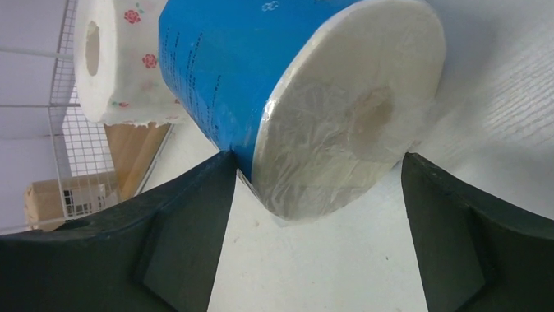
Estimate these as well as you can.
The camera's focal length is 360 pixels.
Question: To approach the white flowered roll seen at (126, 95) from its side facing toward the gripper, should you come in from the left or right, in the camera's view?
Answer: Right

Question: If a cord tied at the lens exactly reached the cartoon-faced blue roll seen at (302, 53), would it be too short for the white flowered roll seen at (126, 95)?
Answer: Yes

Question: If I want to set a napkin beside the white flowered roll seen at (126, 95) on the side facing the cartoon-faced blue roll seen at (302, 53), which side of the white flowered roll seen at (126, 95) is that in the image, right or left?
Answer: Right

